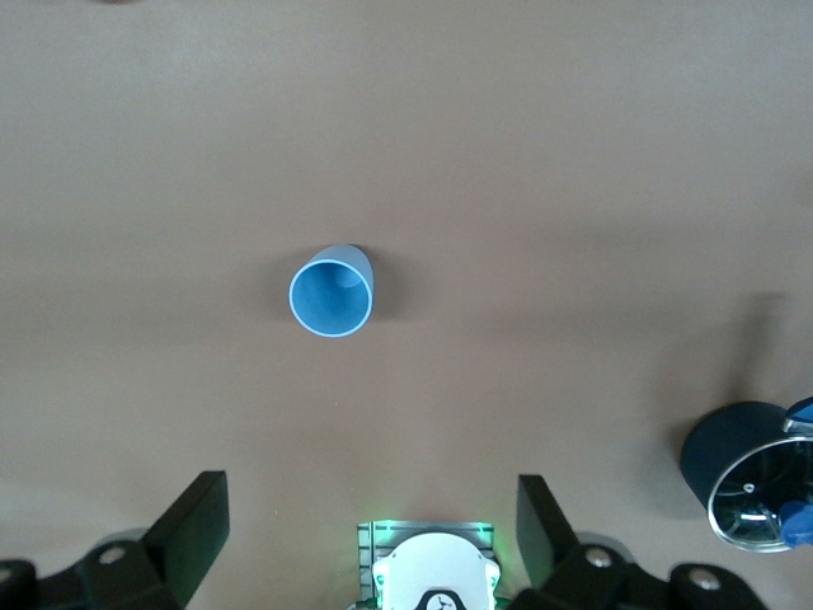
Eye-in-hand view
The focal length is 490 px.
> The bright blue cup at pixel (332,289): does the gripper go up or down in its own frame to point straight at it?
Move up.
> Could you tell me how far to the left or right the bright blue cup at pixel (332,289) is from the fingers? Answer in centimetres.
It's 7.1 centimetres to the left.
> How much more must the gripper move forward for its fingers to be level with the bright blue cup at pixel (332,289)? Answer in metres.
About 0.385 metres, forward only.
